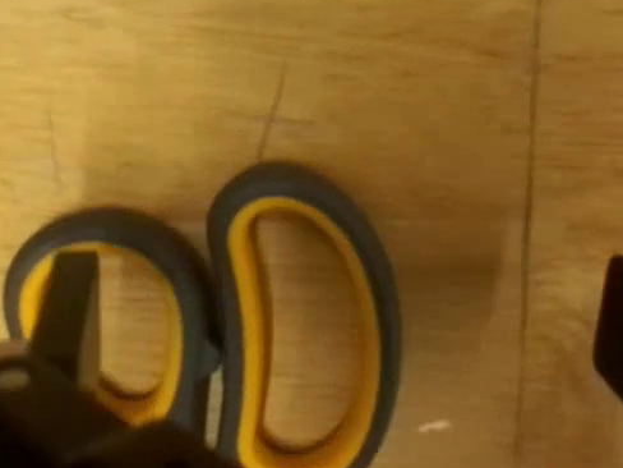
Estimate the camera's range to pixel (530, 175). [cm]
The distance between the lens and pixel (530, 175) is 18.1 cm.

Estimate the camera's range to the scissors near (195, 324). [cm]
The distance between the lens and the scissors near (195, 324) is 18.2 cm.

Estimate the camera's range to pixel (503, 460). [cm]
The distance between the lens and pixel (503, 460) is 20.5 cm.

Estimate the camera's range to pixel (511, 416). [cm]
The distance between the lens and pixel (511, 416) is 20.1 cm.

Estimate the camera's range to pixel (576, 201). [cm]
The distance between the lens and pixel (576, 201) is 18.3 cm.

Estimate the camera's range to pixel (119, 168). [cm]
The distance between the lens and pixel (119, 168) is 18.0 cm.

